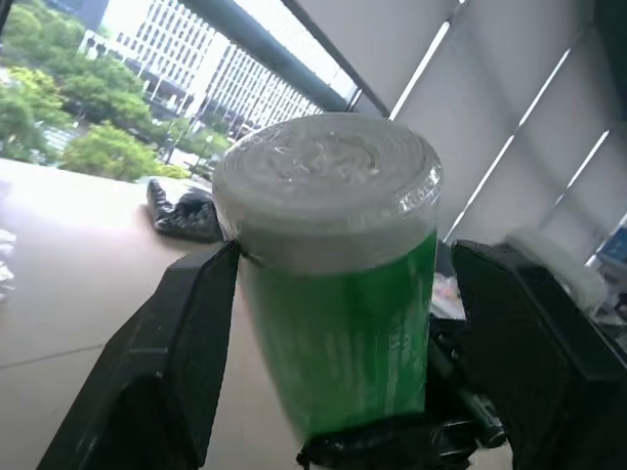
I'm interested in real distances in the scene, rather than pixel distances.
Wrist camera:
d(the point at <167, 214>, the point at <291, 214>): 0.556 m.
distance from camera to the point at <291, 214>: 0.089 m.
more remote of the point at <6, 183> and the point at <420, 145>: The point at <6, 183>.
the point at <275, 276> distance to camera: 0.097 m.
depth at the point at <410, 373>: 0.118 m.
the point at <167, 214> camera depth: 0.601 m.
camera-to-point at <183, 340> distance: 0.064 m.
